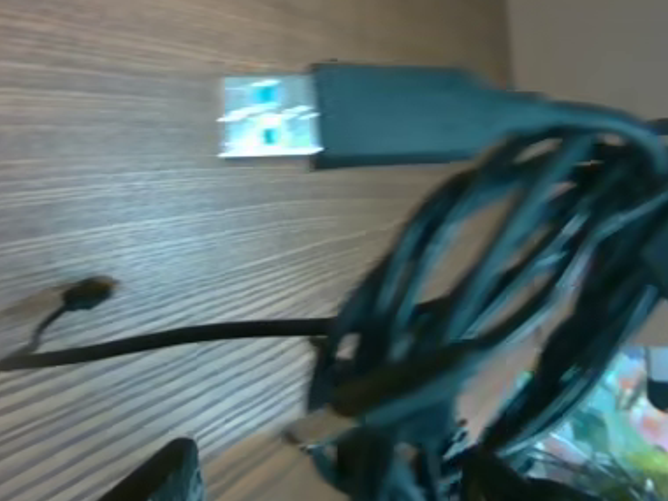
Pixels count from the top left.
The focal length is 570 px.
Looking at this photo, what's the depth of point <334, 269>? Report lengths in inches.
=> 17.5 in, roughly.
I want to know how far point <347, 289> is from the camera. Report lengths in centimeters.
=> It's roughly 45.7 cm from the lens.
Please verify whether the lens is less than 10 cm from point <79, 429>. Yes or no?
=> no
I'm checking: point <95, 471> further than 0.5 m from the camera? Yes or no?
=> no
